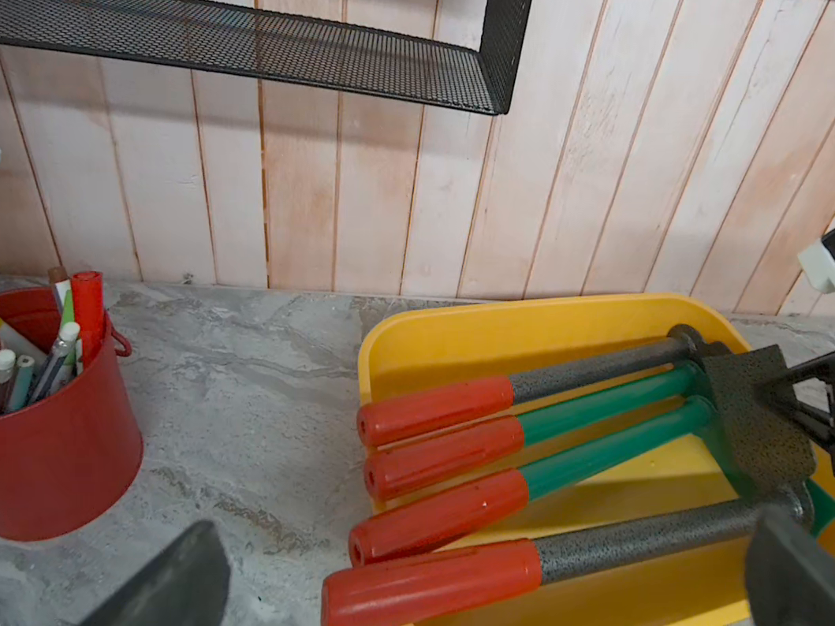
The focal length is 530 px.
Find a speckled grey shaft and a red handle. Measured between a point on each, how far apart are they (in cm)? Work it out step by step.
Speckled grey shaft: at (554, 379), depth: about 40.4 cm
Red handle: at (381, 596), depth: about 24.8 cm
Offset across the image: about 11.5 cm
Depth offset = 40.4 - 24.8 = 15.6 cm
Distance = sqrt(offset across the image^2 + depth offset^2) = sqrt(11.5^2 + 15.6^2) = 19.4 cm
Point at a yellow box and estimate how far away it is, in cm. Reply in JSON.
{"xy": [586, 623], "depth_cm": 34.2}
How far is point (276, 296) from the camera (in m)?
0.514
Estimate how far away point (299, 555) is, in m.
0.347
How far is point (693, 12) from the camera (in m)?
0.463
